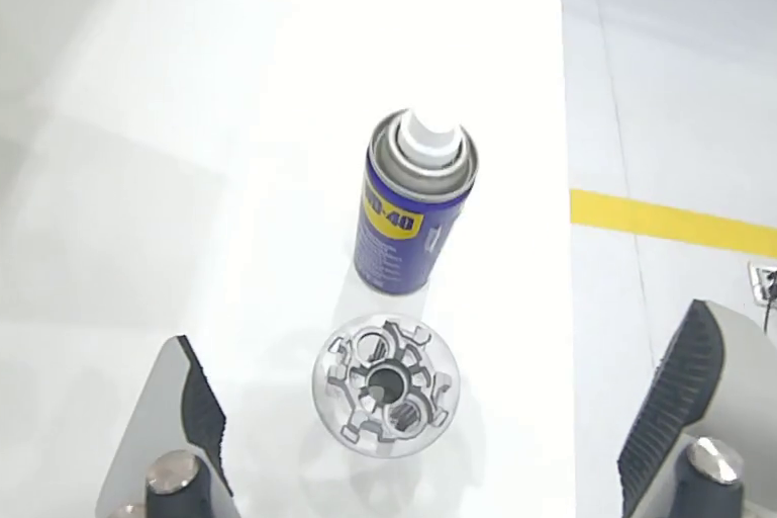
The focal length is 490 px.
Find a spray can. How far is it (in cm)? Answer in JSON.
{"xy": [414, 204], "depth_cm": 19.1}
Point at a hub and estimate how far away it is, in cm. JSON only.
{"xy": [385, 393], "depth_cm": 19.4}
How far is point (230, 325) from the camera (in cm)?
24.2
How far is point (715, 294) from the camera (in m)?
1.09
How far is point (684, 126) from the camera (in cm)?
131.1
